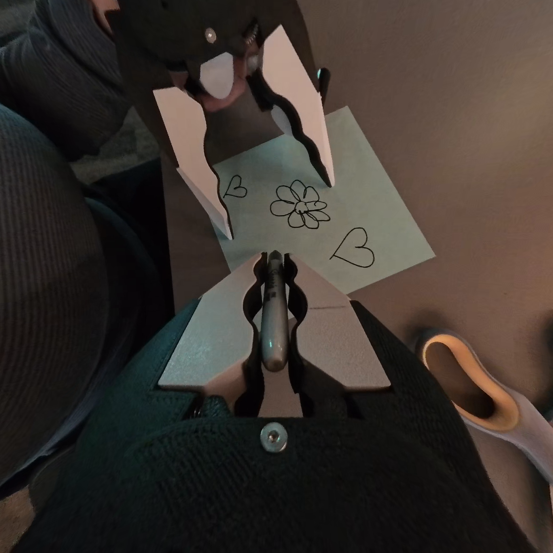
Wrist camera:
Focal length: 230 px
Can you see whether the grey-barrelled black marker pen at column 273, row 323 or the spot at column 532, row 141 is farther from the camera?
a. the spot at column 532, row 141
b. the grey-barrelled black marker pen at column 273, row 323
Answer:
a
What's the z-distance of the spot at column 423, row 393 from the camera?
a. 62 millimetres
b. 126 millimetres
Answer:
a
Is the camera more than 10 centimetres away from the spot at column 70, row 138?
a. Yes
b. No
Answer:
a
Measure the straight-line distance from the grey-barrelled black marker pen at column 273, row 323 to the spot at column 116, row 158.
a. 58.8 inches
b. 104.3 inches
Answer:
a
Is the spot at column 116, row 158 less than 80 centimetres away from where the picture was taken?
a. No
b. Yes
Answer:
a
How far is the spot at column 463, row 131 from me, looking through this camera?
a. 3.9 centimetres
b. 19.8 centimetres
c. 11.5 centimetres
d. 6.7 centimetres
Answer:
b
